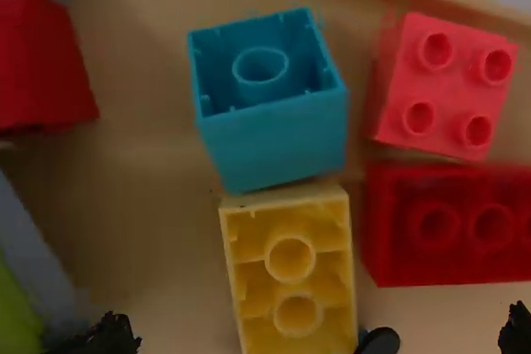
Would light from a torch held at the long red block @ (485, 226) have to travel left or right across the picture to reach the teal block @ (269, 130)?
left

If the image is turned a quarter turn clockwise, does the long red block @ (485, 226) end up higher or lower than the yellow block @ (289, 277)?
lower

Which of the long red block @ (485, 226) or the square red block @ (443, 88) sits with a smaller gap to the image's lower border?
the long red block

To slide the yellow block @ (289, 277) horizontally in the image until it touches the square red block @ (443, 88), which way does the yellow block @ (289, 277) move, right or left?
right

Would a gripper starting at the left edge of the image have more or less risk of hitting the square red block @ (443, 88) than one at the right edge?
less

